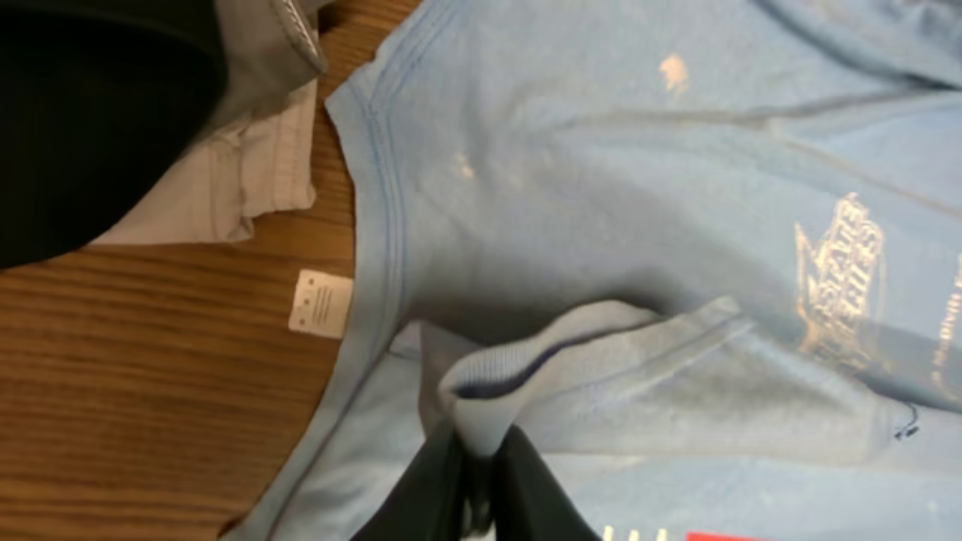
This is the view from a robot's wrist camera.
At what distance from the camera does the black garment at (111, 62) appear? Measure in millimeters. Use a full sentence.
Along the camera's viewing axis, the black garment at (111, 62) is 137 mm out.
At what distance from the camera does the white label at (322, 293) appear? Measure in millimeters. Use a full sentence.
Along the camera's viewing axis, the white label at (322, 293) is 209 mm out.
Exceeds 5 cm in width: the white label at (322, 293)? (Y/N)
N
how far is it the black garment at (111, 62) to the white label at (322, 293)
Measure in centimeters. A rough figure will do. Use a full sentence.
From the black garment at (111, 62) to the white label at (322, 293) it is 11 cm.
